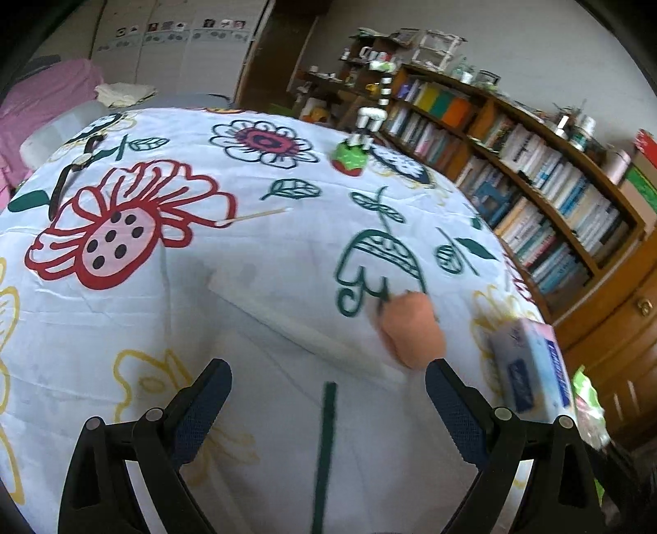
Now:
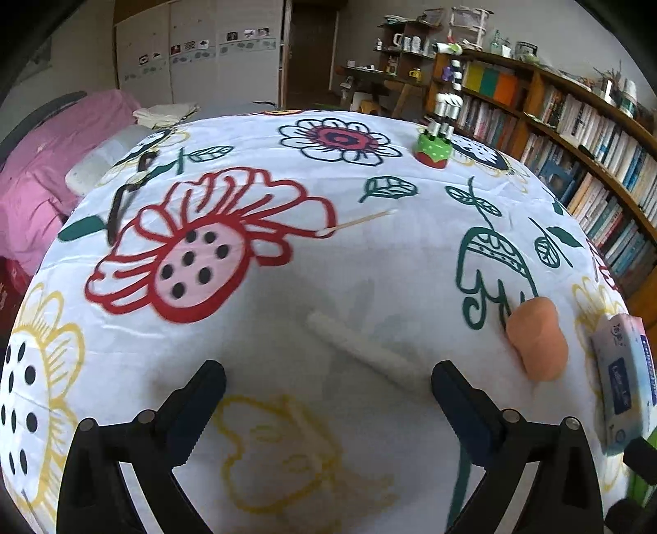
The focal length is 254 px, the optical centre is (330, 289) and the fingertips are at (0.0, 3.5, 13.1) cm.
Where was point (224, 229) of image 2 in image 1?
[142, 213]
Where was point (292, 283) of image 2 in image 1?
[188, 262]
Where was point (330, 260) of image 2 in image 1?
[222, 246]
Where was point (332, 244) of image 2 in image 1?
[227, 233]
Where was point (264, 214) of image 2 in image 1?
[177, 203]
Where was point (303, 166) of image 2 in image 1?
[222, 164]
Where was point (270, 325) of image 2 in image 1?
[165, 295]
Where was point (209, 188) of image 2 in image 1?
[139, 176]
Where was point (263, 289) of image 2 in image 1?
[163, 265]
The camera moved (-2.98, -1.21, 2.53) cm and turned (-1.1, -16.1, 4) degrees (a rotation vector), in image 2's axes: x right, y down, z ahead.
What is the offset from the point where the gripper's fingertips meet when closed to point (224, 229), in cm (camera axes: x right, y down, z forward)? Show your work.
Match in image 1: (142, 213)
Lens distortion: too large to triangulate
Depth by eye ≈ 16.6 cm
Right of the camera ≈ -7.5 cm
Down from the camera ≈ -4.3 cm
Offset = (right, down, depth) − fingertips = (-7.5, -4.3, 16.6) − (0.0, 3.5, 13.1) = (-7.5, -7.8, 3.5) cm
Would closing now pinch that exact spot? no
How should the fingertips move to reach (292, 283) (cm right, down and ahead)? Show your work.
Match in image 1: (188, 262)
Lens distortion: too large to triangulate
Depth by eye ≈ 14.5 cm
Right of the camera = (x − centre x) × depth / focal length = (292 − 330) × 14.5 / 254 = -2.2 cm
Down from the camera = (y − centre y) × depth / focal length = (283 − 289) × 14.5 / 254 = -0.3 cm
Offset = (right, down, depth) − fingertips = (-2.2, -0.3, 14.5) − (0.0, 3.5, 13.1) = (-2.2, -3.8, 1.4) cm
Would closing now pinch that exact spot? no
